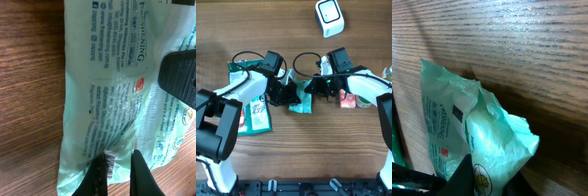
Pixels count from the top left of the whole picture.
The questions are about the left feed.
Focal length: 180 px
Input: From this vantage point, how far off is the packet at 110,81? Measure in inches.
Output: Approximately 2.7 inches.
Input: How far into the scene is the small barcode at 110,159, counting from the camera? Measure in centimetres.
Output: Approximately 9.2 centimetres.
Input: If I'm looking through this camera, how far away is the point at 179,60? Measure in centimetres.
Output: Approximately 7.2 centimetres.
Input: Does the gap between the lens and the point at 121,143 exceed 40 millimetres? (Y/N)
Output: Y.
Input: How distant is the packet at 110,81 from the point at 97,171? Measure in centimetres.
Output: Approximately 3.7 centimetres.
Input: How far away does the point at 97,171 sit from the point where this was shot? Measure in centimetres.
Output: Approximately 7.2 centimetres.
